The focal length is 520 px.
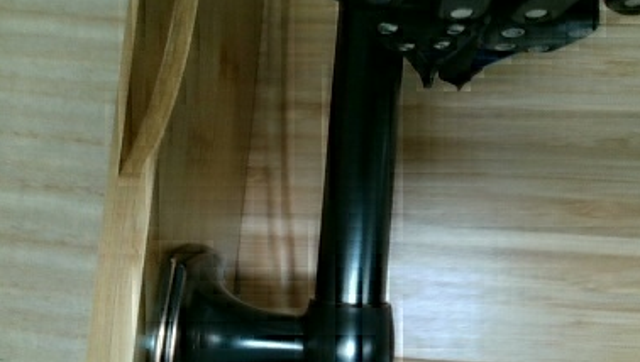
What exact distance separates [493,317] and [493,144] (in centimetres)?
7.3

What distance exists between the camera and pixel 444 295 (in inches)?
8.64

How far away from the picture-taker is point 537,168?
0.218 meters

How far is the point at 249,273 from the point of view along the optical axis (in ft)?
0.747

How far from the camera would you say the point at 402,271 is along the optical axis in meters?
0.222

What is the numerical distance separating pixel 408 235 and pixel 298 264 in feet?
0.161

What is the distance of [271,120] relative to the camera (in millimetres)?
233

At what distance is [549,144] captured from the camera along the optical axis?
0.219 m

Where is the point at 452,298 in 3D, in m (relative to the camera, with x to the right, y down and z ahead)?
(0.056, 0.050, 0.219)

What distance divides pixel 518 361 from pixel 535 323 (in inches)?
0.66

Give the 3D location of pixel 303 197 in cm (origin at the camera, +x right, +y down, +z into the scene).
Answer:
(-0.7, 0.7, 22.9)

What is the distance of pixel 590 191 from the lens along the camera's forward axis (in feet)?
0.698

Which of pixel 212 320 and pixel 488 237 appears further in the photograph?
pixel 488 237

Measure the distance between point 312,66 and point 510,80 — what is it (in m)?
0.087

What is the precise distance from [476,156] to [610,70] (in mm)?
67

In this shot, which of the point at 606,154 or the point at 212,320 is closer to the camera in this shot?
the point at 212,320

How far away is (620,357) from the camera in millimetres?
206

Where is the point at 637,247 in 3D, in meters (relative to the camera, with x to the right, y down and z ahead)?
(0.129, 0.027, 0.208)

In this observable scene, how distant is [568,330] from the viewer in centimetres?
21.1

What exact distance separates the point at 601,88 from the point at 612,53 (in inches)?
0.66

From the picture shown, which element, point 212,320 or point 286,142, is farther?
point 286,142
